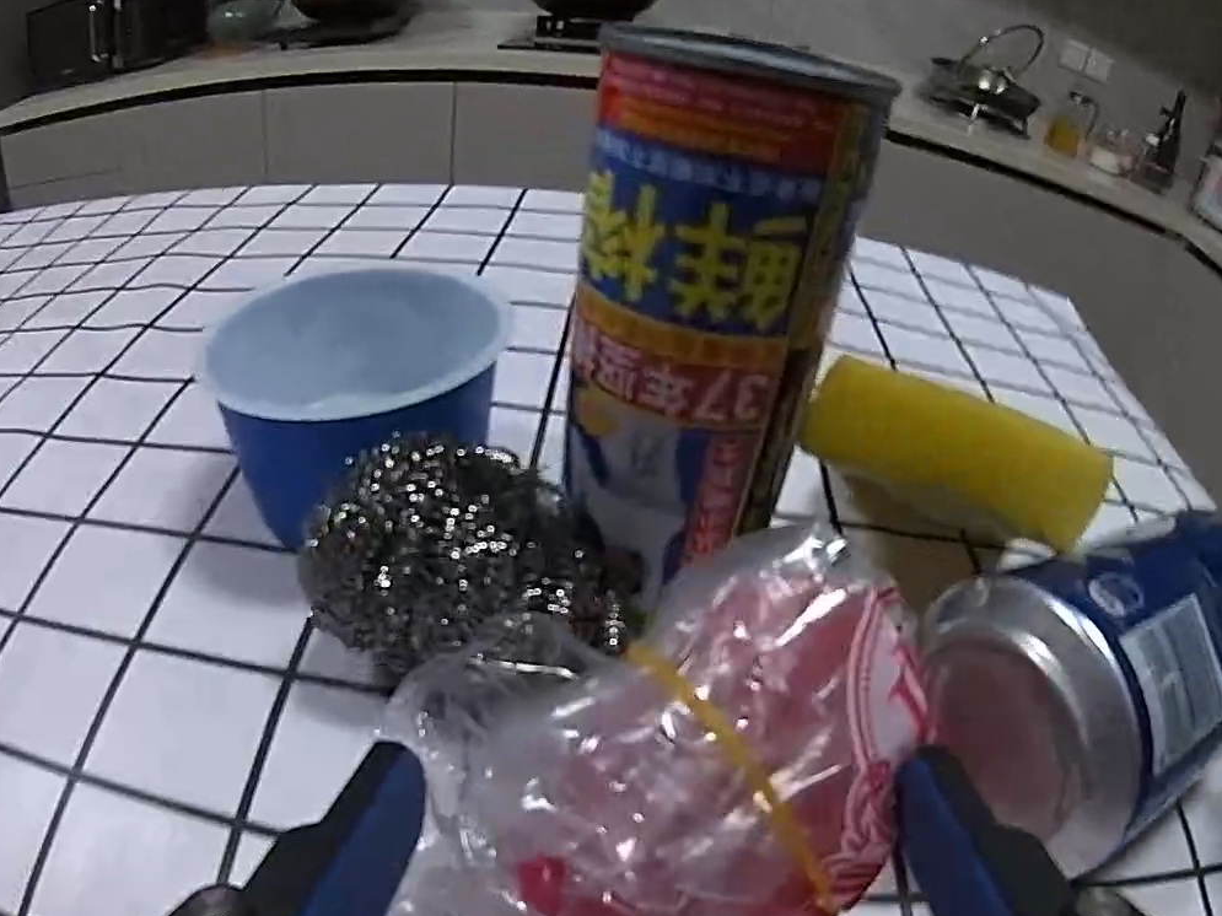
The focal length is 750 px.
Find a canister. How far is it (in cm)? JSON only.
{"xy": [710, 298], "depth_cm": 12.2}
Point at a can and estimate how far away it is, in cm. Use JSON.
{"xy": [1142, 655], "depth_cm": 11.4}
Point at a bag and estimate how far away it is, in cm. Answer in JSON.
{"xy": [674, 804], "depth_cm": 10.1}
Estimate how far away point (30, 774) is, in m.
0.13
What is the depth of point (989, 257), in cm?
146.1
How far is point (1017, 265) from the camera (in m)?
1.47
